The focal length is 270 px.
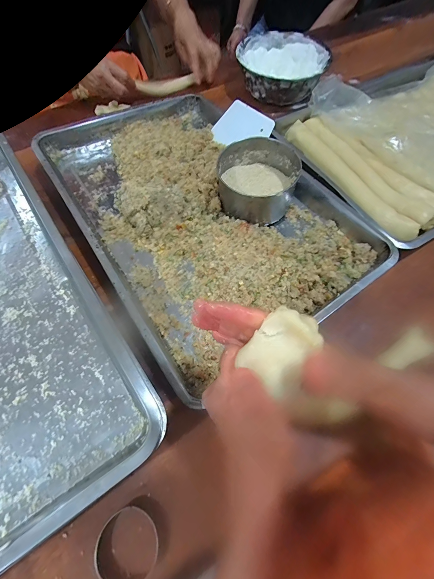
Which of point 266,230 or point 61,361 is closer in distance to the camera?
point 61,361

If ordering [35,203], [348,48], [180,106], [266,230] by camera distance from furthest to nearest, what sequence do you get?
1. [348,48]
2. [180,106]
3. [266,230]
4. [35,203]

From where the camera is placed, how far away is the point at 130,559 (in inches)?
11.30

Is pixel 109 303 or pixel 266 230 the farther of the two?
pixel 266 230

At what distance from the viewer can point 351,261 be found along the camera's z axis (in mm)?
430

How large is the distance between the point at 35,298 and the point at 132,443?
0.766 ft

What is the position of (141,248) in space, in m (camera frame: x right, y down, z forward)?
(-0.132, -0.071, 0.463)

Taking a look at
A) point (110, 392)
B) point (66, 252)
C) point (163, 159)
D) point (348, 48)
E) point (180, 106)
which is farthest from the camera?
point (348, 48)

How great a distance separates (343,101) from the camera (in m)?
0.589

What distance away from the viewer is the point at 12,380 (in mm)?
313

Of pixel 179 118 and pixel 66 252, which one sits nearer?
pixel 66 252

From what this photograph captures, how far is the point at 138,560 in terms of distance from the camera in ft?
0.941

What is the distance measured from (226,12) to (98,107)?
3.050 feet

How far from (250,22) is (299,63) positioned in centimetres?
66.8

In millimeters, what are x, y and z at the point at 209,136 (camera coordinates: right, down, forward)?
(-17, -342, 592)

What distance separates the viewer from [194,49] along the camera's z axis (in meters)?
0.662

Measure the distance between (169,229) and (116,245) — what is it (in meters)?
0.097

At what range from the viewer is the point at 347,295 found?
37.1 cm

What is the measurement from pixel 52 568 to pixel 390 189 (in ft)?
2.433

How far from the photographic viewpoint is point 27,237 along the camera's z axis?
0.405 meters

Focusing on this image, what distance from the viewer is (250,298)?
0.395 metres

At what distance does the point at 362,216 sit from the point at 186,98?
1.681 feet

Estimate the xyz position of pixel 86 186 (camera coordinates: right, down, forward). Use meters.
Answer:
(-0.256, -0.202, 0.523)
